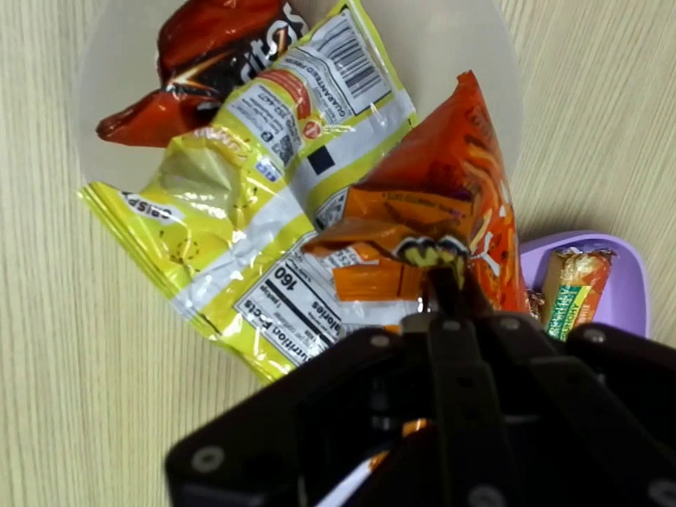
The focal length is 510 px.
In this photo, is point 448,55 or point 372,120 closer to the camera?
point 372,120

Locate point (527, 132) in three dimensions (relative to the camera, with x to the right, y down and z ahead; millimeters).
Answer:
(127, -82, 340)

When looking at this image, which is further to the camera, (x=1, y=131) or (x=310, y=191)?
(x=1, y=131)

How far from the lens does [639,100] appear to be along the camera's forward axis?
344 mm

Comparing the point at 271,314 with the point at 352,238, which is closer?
the point at 352,238

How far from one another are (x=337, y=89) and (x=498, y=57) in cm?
7.7

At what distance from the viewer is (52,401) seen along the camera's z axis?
376 millimetres

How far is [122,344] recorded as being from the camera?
14.33 inches

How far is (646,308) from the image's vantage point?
0.39m

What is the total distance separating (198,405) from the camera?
1.313 feet

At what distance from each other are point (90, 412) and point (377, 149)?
11.85 inches

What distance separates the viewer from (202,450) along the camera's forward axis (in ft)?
0.29

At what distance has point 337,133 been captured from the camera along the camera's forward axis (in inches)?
8.67

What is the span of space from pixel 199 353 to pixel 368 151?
223mm

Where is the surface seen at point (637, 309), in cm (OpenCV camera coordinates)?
(24.0, 4.5, 40.3)

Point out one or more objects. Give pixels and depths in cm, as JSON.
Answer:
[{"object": "bowl", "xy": [459, 42], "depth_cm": 25.4}, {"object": "purple dish", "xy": [627, 285], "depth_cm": 39.9}, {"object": "gripped orange bag", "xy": [455, 165], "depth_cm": 16.6}, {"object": "yellow bag", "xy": [241, 190], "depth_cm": 20.8}]

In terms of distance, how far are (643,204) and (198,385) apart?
36.5 cm

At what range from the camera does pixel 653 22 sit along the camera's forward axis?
32.0 centimetres
